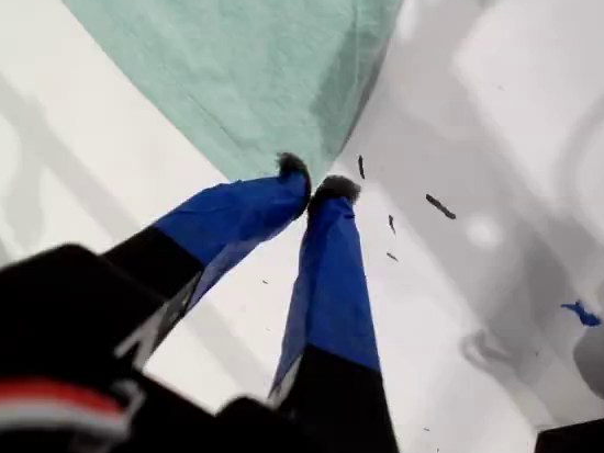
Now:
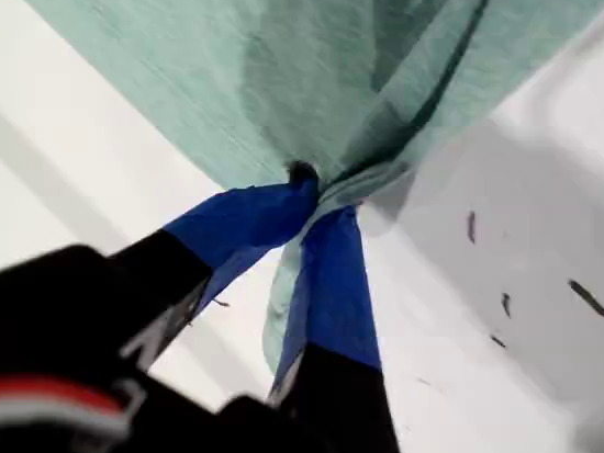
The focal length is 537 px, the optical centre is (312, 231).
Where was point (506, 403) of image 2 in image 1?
[415, 306]
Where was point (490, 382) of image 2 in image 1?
[399, 288]
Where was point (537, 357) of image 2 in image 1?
[426, 254]
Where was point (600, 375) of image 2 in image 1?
[473, 261]
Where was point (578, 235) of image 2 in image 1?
[429, 135]
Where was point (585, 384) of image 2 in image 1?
[466, 273]
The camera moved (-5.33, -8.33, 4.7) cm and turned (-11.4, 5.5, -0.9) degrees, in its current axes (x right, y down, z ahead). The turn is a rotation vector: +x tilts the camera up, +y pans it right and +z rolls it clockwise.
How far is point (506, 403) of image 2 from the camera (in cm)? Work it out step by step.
In image 1: (415, 306)
Lens distortion: small
Corrected for the turn = (415, 306) rotated by (11.4, -5.5, 0.9) degrees = (361, 199)
Parallax in y = 199 - 403 = -204 px
Pixels from centre = 199 - 231 = -32 px
Depth = (focal length · move down - pixels from centre · move ahead) / parallax = (537 · (-8.33) - (-32) · 4.7) / (-204) = (-4473.21 - (-150.4)) / (-204) = -4322.81 / (-204) = 21.2 cm
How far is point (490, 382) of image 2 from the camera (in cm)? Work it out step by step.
In image 1: (399, 288)
Lens distortion: small
Corrected for the turn = (399, 288) rotated by (11.4, -5.5, 0.9) degrees = (346, 182)
Parallax in y = 182 - 382 = -200 px
Pixels from centre = 182 - 231 = -49 px
Depth = (focal length · move down - pixels from centre · move ahead) / parallax = (537 · (-8.33) - (-49) · 4.7) / (-200) = (-4473.21 - (-230.3)) / (-200) = -4242.91 / (-200) = 21.2 cm
